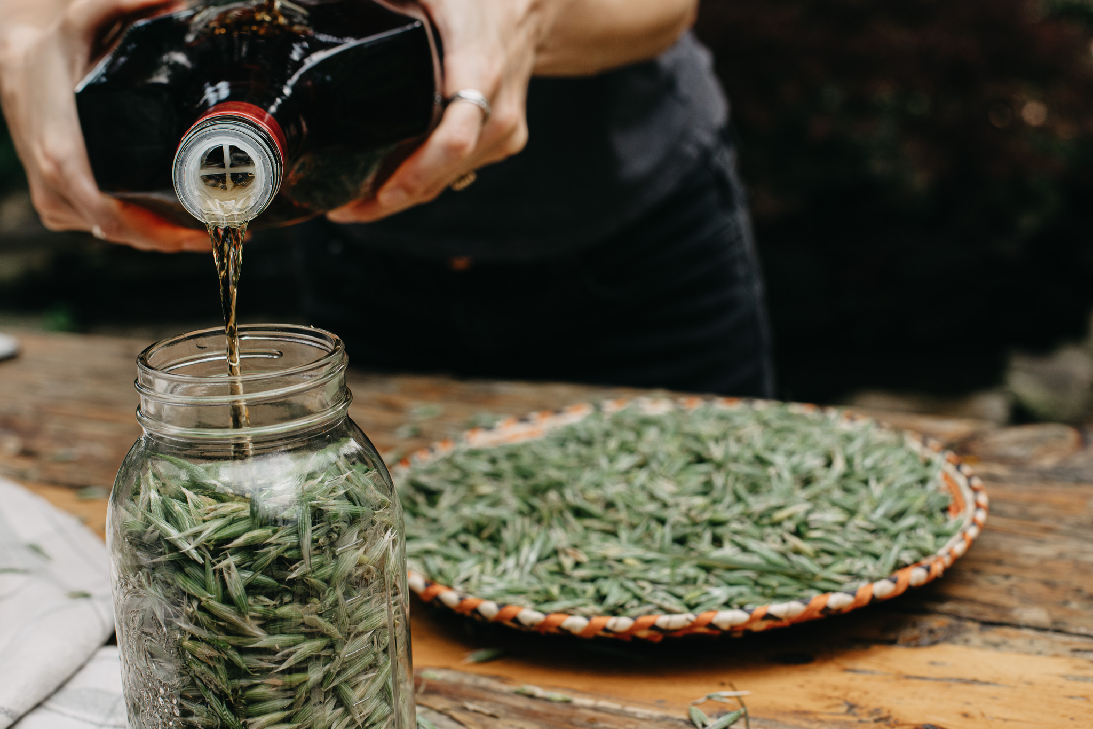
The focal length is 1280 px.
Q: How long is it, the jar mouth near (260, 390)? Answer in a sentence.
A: The object referred to as the jar mouth near (260, 390) is roughly 7 cm long.
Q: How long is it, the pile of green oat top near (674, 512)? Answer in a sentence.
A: The object referred to as the pile of green oat top near (674, 512) is roughly 27 cm long.
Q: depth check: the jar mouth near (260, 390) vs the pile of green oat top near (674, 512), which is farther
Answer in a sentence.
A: Given the jar mouth near (260, 390) and the pile of green oat top near (674, 512), the farther one from the lens is the pile of green oat top.
